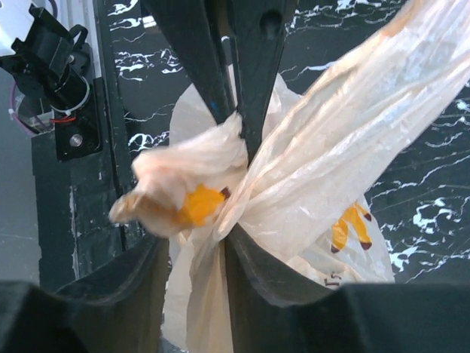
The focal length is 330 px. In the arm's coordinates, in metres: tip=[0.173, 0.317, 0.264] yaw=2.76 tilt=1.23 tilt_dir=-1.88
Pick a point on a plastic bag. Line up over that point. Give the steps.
Plastic bag: pixel (384, 90)
Going straight down, the gripper lands at: (196, 226)
Offset right in the image ~ 0.082 m
Offset up in the image ~ 0.046 m
Image right, in the arm's axes = (cos(yaw), sin(yaw)) = (cos(2.76), sin(2.76)) = (-0.928, 0.372)
Image up, in the arm's axes = (-sin(yaw), cos(yaw)) = (-0.372, -0.928)
Move = offset right * image right + offset up * image up = 0.082 * (-0.928, 0.372) + 0.046 * (-0.372, -0.928) = (-0.093, -0.012) m
Target = tip + move = (0.173, 0.317) + (-0.093, -0.012) = (0.080, 0.305) m
Distance to move = sqrt((-0.093)**2 + (-0.012)**2) = 0.094 m
Lined up before the move (within 0.02 m)? 0.094 >= 0.02, so no
